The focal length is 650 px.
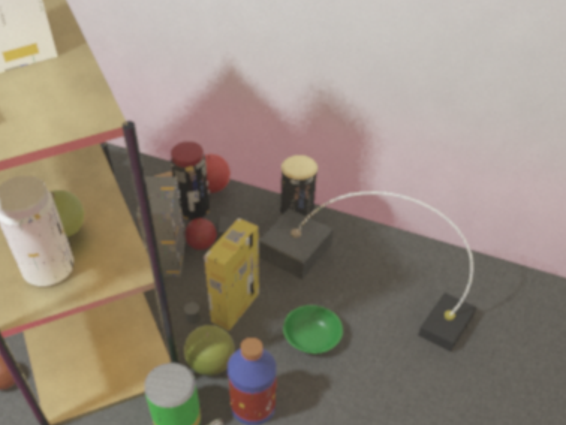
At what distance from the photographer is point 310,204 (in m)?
1.27

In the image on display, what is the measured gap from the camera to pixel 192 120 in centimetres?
162.3

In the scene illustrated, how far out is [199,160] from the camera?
3.972 feet

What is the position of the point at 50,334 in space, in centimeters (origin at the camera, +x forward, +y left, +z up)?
(107.9, 40.1, -20.9)

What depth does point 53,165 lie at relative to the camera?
1014mm

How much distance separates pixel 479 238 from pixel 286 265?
1.741ft

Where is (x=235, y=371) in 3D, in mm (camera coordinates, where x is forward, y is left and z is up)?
(907, 67, -226)

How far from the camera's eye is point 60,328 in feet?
3.57

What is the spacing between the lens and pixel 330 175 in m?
1.56

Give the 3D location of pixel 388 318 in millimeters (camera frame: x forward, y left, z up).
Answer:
(1139, -180, -183)

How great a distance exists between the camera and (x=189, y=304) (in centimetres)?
111.4

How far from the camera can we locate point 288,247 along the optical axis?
1.19 meters

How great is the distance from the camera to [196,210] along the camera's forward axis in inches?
50.35

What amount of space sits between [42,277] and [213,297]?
12.59 inches
